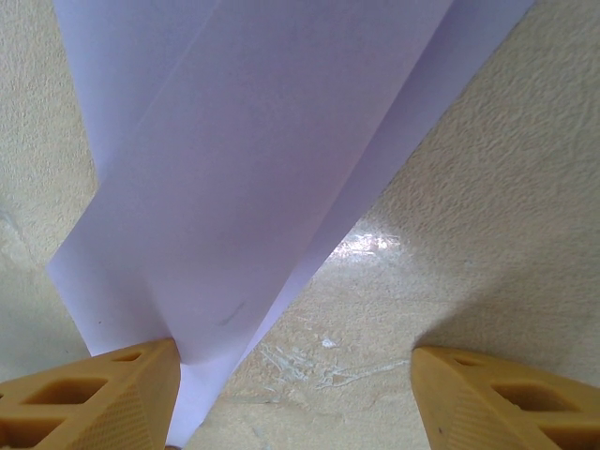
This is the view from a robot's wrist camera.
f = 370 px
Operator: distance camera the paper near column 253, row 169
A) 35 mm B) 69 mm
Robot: B
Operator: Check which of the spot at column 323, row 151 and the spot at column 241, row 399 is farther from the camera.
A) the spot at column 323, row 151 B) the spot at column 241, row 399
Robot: B
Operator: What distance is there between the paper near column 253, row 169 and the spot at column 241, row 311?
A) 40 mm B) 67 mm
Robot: A
